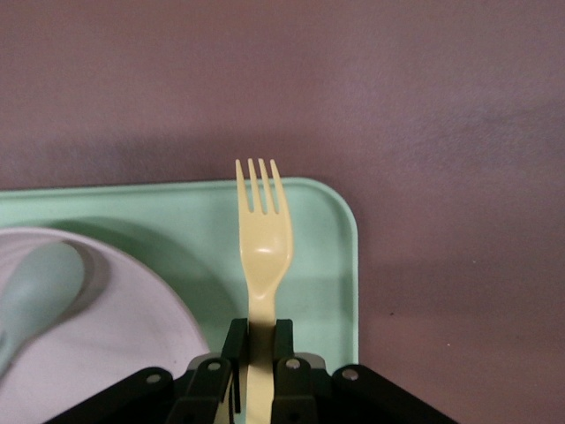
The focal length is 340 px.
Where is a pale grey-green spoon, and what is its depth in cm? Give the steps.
Pixel: (44, 284)
Opposite edges: (6, 284), (51, 324)
Size in pixels = √((51 - 6)² + (324 - 284)²) = 60 px
Actual size ≈ 3.4 cm
Distance from the camera = focal length · actual size / size in pixels = 340 · 3.4 / 60 = 19.3 cm
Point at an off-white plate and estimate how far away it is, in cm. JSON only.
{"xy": [128, 324], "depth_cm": 21.7}
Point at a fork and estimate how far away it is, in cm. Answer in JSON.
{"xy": [266, 225], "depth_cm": 15.2}
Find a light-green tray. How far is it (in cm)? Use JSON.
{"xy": [177, 227], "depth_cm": 20.6}
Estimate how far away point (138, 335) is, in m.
0.22
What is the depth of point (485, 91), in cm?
18.6
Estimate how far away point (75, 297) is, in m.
0.20
